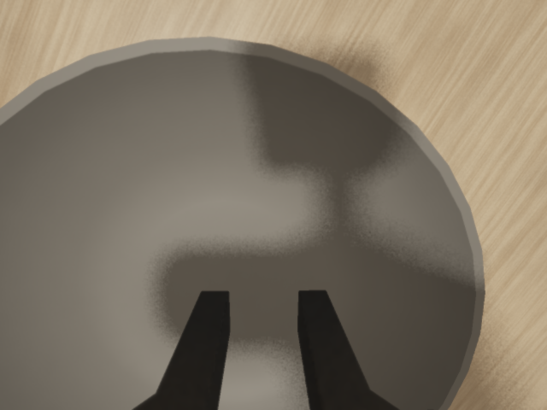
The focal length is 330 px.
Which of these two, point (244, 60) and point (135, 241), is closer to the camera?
point (244, 60)

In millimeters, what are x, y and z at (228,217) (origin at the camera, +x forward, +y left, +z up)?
(128, 17, -5)

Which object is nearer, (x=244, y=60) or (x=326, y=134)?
(x=244, y=60)

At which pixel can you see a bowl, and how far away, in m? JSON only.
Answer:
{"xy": [234, 210], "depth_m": 0.128}

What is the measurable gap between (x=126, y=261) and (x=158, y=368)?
0.05 meters

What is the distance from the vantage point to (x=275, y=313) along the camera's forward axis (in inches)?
5.54

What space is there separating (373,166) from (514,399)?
0.497 ft

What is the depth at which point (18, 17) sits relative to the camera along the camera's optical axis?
0.11 m

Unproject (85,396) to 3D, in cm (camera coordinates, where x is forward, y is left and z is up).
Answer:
(13.0, 7.4, -7.5)

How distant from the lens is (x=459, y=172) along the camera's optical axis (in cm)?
13.3

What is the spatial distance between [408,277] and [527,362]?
95 millimetres

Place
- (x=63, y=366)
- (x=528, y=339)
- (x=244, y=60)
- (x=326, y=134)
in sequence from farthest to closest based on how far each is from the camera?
(x=528, y=339)
(x=63, y=366)
(x=326, y=134)
(x=244, y=60)

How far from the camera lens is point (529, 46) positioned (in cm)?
12.1

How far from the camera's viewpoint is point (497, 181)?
0.14 metres

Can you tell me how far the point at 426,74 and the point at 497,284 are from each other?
97mm

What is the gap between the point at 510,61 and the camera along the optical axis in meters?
0.12

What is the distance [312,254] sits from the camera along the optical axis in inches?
5.29

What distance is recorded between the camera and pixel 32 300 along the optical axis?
4.67 inches
